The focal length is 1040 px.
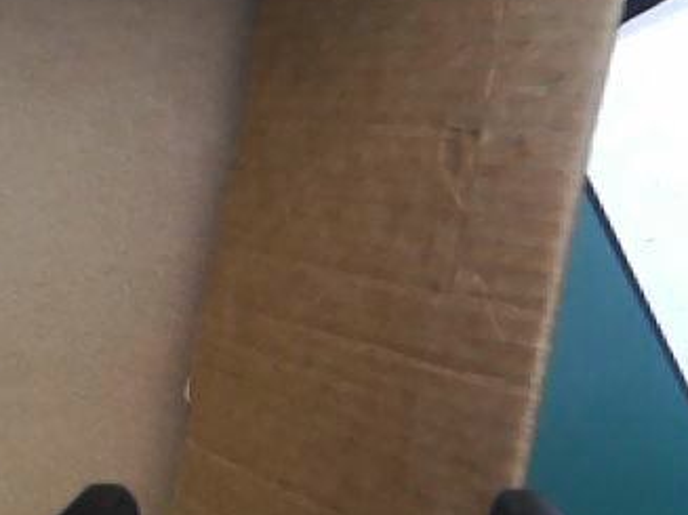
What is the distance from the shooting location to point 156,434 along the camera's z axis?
273 millimetres

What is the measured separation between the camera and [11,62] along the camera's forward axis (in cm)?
26.7

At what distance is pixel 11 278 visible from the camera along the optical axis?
26.7cm

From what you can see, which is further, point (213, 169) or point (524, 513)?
point (213, 169)

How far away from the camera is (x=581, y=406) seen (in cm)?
32.5

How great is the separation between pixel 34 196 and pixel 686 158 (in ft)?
0.689

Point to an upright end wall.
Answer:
[409,318]

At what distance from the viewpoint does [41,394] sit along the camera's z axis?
10.58 inches

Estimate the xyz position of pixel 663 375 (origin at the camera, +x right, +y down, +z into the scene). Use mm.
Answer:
(101, 37, 334)

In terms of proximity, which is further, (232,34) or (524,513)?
(232,34)

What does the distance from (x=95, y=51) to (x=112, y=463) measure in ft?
0.356

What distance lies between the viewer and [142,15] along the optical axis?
27.2cm

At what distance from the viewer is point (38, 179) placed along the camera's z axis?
26.8cm

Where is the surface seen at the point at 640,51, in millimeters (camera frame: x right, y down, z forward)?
(96, -67, 346)

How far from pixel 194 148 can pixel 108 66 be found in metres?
0.031

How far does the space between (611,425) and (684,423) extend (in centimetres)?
2.6

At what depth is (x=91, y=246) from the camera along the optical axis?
0.887 ft
